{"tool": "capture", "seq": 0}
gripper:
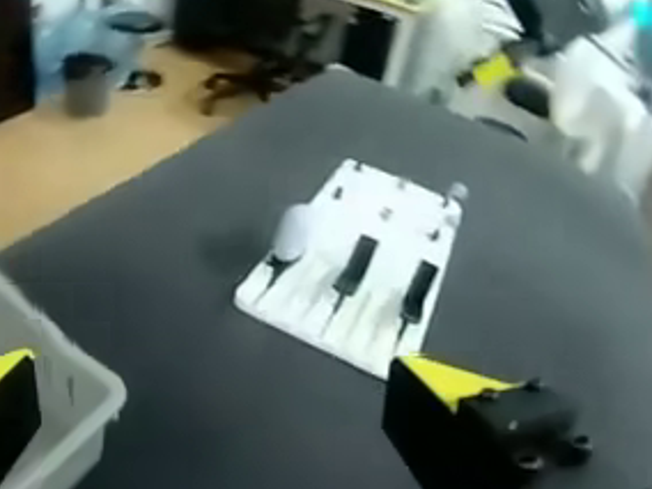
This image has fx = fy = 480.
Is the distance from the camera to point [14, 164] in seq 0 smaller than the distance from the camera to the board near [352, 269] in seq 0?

No

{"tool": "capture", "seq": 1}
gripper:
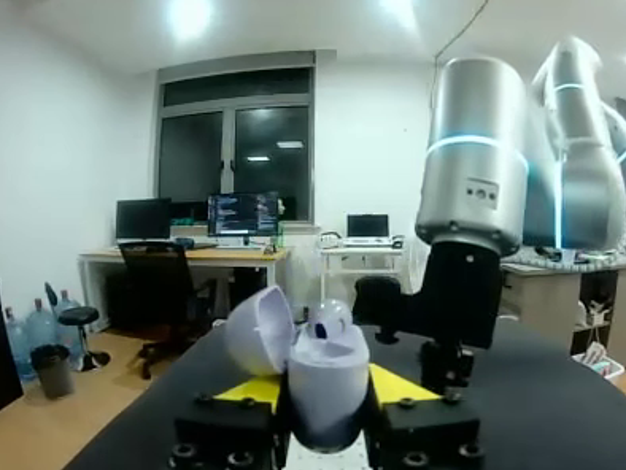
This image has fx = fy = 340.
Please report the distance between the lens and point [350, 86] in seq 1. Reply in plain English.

The camera is 2777mm from point [350, 86] in seq 1.

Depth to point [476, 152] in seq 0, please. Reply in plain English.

Estimated at 771mm.

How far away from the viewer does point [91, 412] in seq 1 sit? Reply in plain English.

Looks like 1283mm.

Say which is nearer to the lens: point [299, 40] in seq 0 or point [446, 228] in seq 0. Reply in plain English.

That would be point [446, 228] in seq 0.

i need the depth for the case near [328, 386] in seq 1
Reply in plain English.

92mm, roughly.

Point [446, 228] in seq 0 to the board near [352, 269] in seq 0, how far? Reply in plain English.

Best guess: 179mm.

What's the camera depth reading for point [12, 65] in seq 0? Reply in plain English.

Its depth is about 1719mm.

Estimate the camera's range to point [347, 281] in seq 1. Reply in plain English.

Around 2492mm.

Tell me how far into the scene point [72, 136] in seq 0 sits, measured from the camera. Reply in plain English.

Maybe 1851mm.

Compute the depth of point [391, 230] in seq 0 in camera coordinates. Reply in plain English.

It's about 517mm away.

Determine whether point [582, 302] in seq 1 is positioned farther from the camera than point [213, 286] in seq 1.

No

